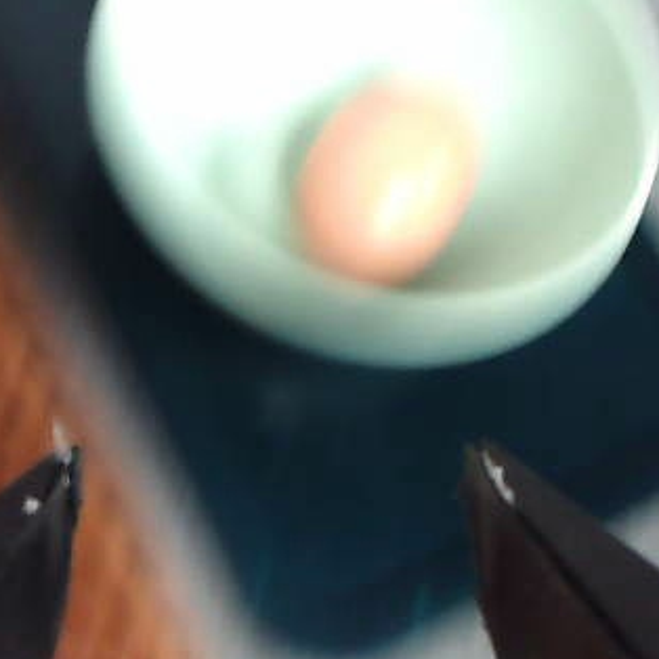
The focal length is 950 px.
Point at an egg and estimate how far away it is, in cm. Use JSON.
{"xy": [389, 173], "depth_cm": 25.7}
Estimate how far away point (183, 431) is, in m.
0.245
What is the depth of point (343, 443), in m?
0.255
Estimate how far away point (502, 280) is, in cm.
23.4
